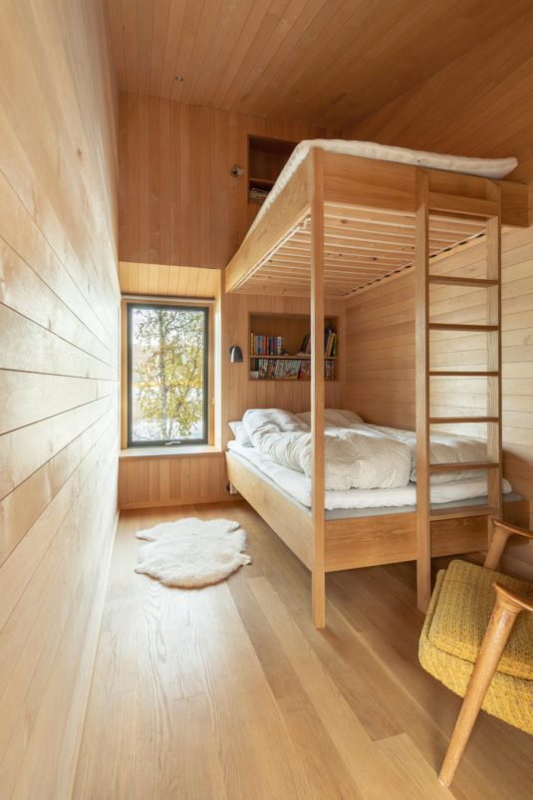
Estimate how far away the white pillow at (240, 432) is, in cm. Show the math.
Opposite edges: (233, 421), (246, 447)
Physical size ≈ 25.5 cm
Apparent size = √((246 - 233)² + (447 - 421)²) = 29 px
Focal length ≈ 430 px
Depth = focal length × physical size / apparent size = 430 × 25.5 / 29 = 378.1 cm
